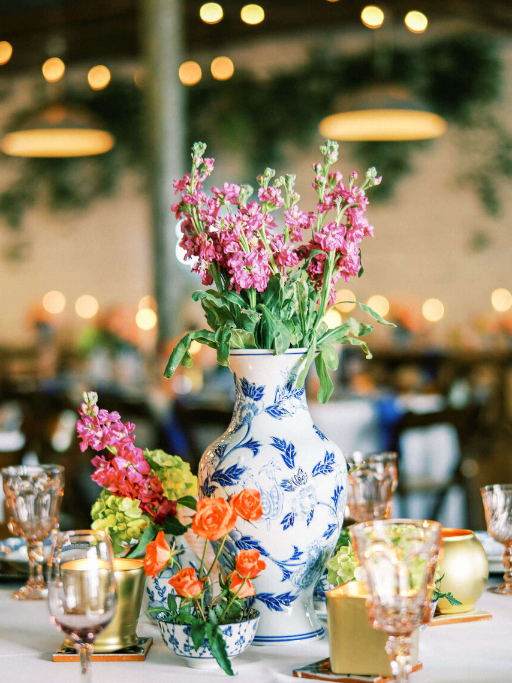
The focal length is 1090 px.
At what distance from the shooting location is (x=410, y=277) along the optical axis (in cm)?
923

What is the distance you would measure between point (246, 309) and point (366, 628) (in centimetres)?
44

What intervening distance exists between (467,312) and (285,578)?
7825mm

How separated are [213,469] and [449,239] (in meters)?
7.89

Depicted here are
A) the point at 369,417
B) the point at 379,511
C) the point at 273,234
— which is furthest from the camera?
the point at 369,417

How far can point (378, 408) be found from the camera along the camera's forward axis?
4964 millimetres

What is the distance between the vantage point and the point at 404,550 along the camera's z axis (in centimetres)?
106

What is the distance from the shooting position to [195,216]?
137 cm

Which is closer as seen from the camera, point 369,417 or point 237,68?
point 369,417

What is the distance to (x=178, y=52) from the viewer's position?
20.9 ft

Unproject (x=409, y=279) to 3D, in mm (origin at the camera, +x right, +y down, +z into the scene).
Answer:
(1298, -521, 9242)

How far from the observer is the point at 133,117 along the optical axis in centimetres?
1030

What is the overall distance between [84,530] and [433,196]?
824 cm

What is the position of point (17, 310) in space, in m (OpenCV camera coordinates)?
(-2.45, -0.31, 11.22)

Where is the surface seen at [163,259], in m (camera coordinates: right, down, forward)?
(-0.52, -0.46, 6.24)

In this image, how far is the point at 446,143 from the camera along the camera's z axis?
9017 millimetres

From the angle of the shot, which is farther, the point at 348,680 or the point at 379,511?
the point at 379,511

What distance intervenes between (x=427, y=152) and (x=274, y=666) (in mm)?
8164

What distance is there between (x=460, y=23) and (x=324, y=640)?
27.1 ft

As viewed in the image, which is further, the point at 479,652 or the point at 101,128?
the point at 101,128

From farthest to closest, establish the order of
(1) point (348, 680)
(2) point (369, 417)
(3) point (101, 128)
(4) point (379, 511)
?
(3) point (101, 128) > (2) point (369, 417) > (4) point (379, 511) > (1) point (348, 680)

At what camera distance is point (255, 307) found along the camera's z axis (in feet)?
4.63

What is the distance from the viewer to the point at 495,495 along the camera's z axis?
1.61 meters
